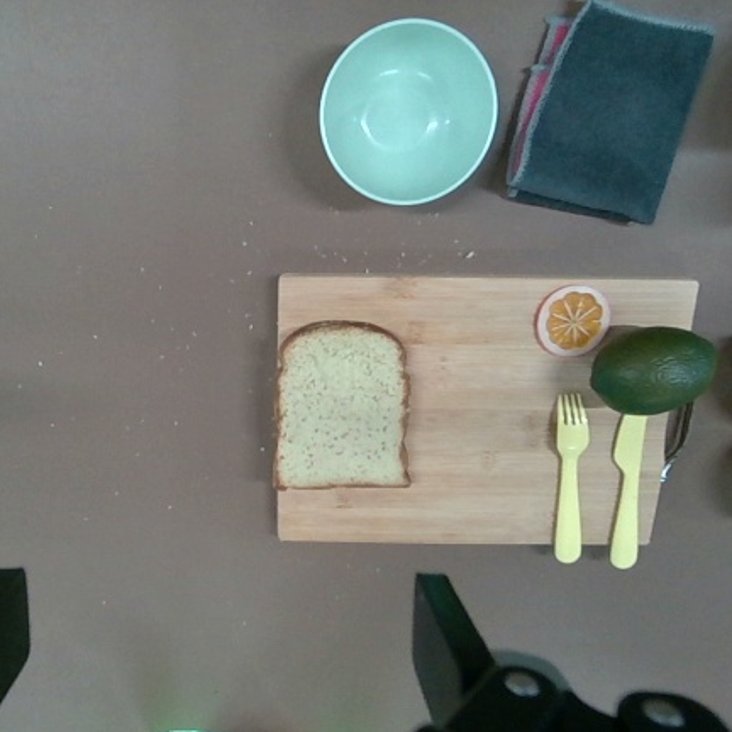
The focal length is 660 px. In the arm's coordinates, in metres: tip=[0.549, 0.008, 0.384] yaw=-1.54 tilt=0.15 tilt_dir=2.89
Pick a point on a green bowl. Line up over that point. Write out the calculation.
Green bowl: at (407, 109)
Where the gripper would land: (272, 300)
Gap right in the picture ≈ 0.101 m
Gap up in the picture ≈ 0.145 m
Picture right, in the arm's axes = (cos(yaw), sin(yaw)) = (cos(-1.54), sin(-1.54)) = (0.031, -1.000)
Picture up, in the arm's axes = (-sin(yaw), cos(yaw)) = (1.000, 0.031)
Move = gap right * picture right + gap up * picture up = 0.101 * (0.031, -1.000) + 0.145 * (1.000, 0.031) = (0.148, -0.097) m
New position = tip + move = (0.549, 0.008) + (0.148, -0.097) = (0.697, -0.089) m
Distance to move = sqrt(0.148^2 + (-0.097)^2) = 0.177 m
Lined up before moving (within 0.02 m)? 0.177 >= 0.02, so no
